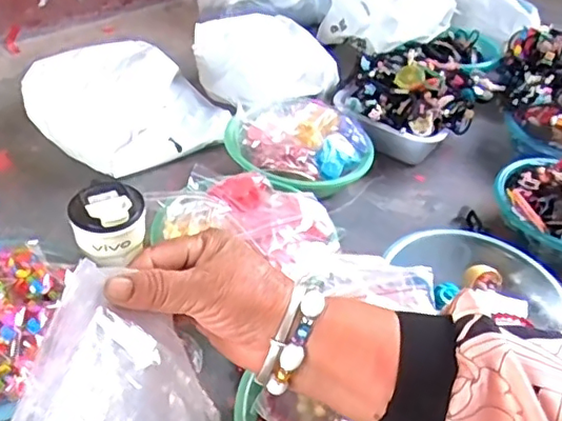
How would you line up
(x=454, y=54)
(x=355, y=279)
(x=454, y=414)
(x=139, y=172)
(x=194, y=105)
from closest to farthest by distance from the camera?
(x=454, y=414)
(x=355, y=279)
(x=139, y=172)
(x=194, y=105)
(x=454, y=54)

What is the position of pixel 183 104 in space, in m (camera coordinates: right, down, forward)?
(-0.183, -0.199, 1.118)

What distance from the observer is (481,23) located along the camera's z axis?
1.417 metres

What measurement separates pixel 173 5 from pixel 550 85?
0.997 m

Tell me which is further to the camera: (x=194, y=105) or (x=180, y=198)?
(x=194, y=105)

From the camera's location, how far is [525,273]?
0.831 m

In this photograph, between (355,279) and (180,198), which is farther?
(180,198)

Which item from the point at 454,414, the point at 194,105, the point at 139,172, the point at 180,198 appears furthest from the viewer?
the point at 194,105

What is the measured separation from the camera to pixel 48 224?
87.3 cm

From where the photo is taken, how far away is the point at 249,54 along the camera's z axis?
114.2 centimetres

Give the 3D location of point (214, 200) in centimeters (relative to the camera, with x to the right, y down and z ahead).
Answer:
(-8.7, -1.3, 77.8)

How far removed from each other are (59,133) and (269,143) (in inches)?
14.65

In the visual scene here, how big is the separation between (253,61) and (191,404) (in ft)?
2.282

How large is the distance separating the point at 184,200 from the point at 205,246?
1.524 ft

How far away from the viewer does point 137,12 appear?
152.3 centimetres

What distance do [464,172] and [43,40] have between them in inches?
38.09

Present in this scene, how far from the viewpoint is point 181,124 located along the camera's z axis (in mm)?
1062

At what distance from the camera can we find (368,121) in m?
1.031

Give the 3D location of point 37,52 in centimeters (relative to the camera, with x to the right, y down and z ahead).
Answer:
(-55.1, -35.8, 134.4)

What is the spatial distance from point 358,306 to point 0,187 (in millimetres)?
730

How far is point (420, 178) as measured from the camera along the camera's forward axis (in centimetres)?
106.8

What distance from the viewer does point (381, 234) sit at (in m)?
0.935

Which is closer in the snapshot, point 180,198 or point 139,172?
point 180,198
